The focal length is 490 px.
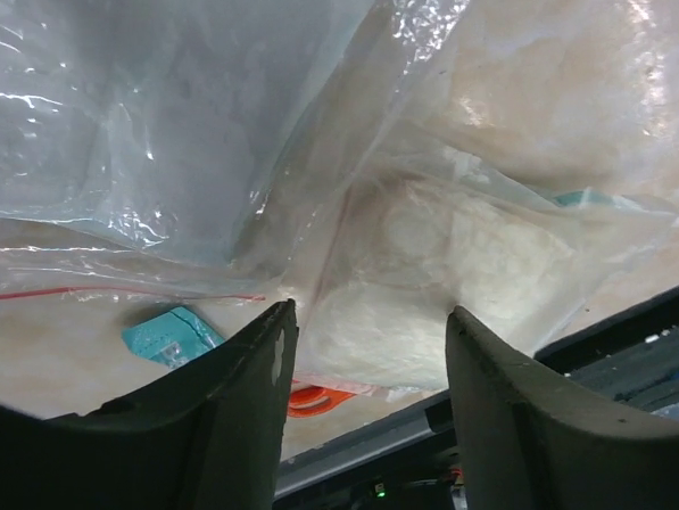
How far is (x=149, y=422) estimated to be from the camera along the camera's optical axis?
0.203 ft

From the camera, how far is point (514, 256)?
0.438 ft

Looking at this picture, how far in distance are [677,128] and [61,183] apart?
15.7 centimetres

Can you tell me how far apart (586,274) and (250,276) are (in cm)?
10.4

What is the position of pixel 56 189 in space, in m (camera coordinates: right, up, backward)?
(-0.064, 0.015, -0.114)

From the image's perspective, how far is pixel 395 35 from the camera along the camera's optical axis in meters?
0.098

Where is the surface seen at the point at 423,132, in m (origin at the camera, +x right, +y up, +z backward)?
(0.020, 0.029, -0.117)

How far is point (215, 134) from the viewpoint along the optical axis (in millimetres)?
109

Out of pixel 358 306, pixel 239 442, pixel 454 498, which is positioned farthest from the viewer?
pixel 454 498

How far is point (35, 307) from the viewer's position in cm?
14.5

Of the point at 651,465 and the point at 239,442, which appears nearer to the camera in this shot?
the point at 651,465

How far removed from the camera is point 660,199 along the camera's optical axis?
0.502 ft

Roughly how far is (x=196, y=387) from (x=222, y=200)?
54 millimetres

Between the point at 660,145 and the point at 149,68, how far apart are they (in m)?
0.133

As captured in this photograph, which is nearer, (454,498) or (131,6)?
(131,6)

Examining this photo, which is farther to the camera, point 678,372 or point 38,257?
point 678,372

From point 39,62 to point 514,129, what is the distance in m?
0.103

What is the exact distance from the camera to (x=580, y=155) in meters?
0.132

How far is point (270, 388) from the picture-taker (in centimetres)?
10.8

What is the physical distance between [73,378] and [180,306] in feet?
0.191

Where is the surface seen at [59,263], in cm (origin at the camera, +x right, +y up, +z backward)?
(-7.3, -0.2, -13.2)

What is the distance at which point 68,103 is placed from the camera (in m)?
0.098

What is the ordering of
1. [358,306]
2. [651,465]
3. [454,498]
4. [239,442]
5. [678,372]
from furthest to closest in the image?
[454,498]
[678,372]
[358,306]
[239,442]
[651,465]
